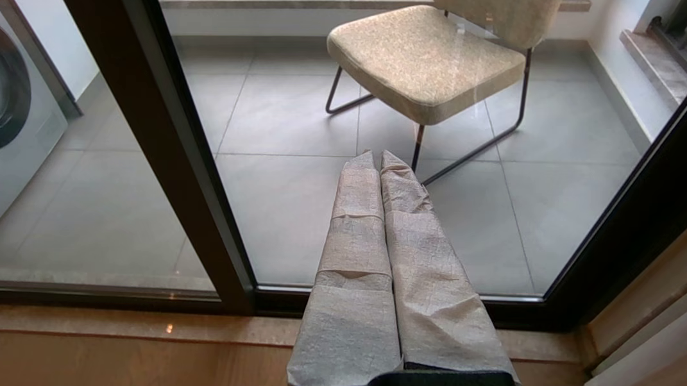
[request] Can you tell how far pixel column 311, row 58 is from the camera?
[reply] That's 2.008 m.
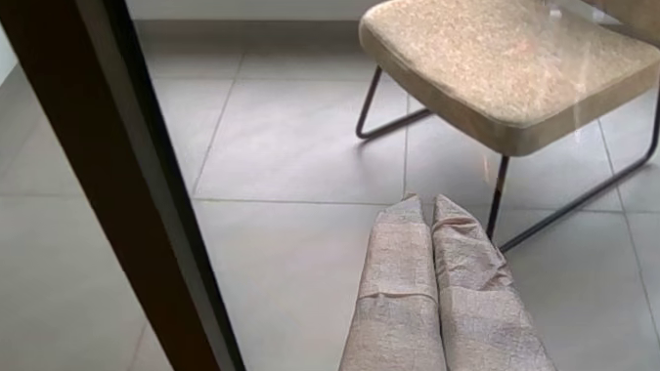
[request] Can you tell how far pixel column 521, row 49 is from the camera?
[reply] That's 1.398 m.
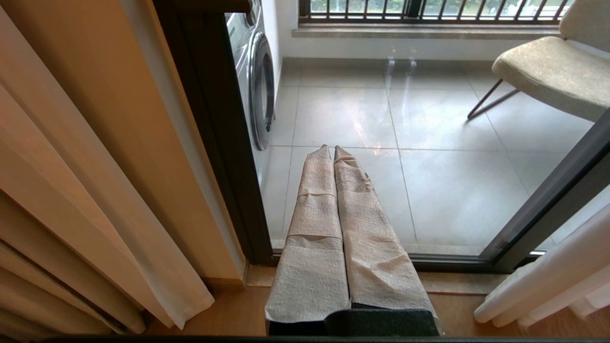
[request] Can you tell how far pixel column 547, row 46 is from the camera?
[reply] That's 1.579 m.
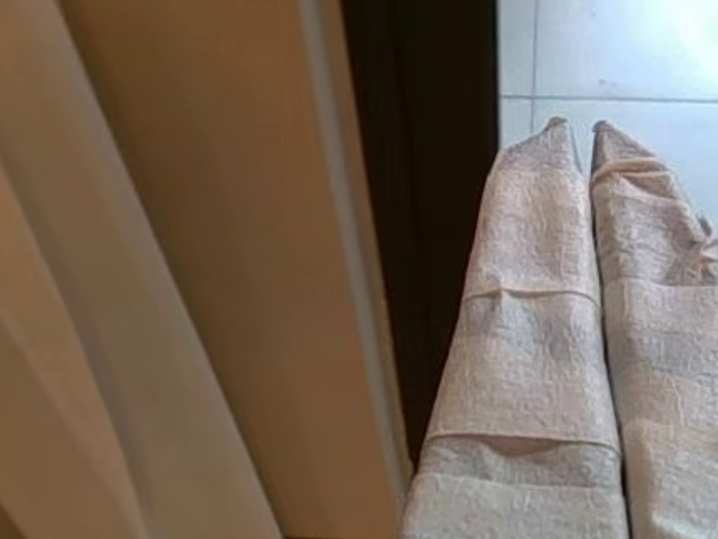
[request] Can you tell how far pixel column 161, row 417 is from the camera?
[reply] That's 0.863 m.
